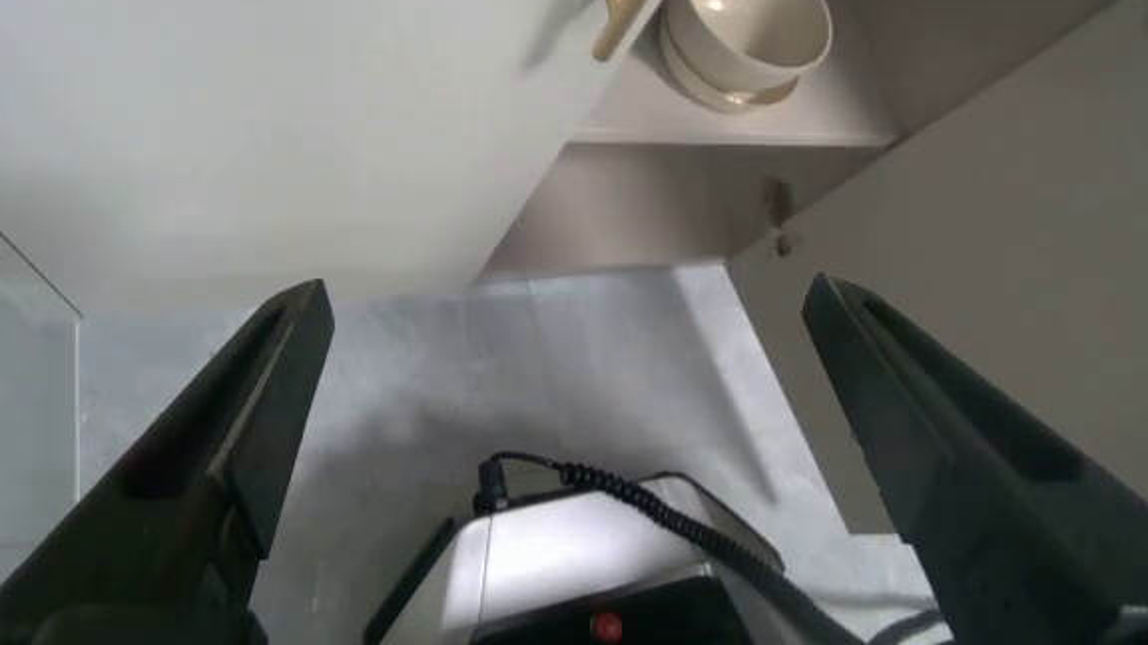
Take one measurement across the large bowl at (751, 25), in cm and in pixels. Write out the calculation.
Physical span ≈ 14.7 cm
Edge pixels: (668, 25), (830, 25)
Span in the image = 830 - 668 = 162 px
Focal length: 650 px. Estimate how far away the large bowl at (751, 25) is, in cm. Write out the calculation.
Distance = focal length * physical span / span in the image = 650 * 14.7 / 162 = 59.0 cm
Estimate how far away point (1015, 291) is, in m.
0.586
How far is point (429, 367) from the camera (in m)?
0.831
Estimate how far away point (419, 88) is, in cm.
36.6
